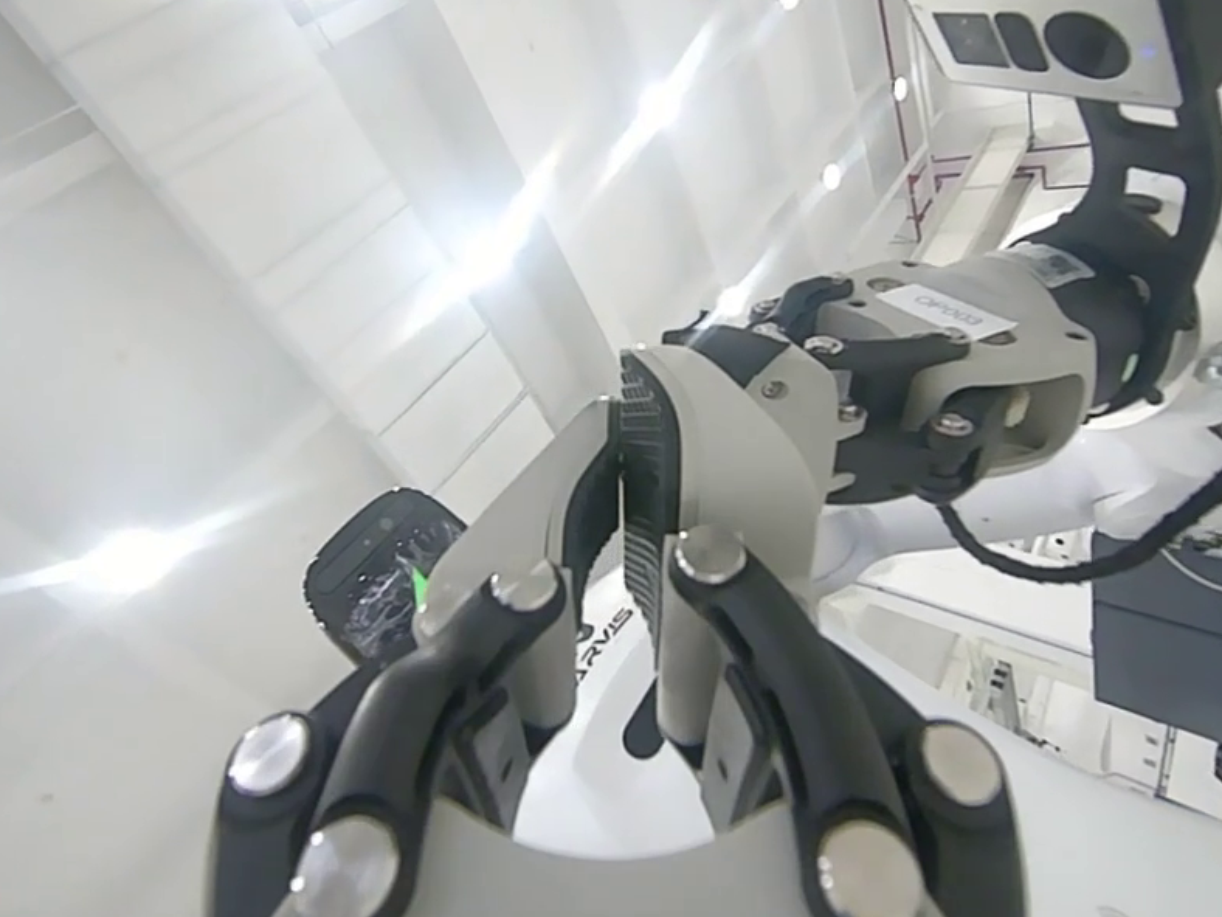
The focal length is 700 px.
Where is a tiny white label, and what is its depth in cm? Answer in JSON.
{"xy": [956, 317], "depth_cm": 19.4}
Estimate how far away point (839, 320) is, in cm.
20.7
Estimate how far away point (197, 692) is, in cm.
369.6
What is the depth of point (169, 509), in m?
3.873
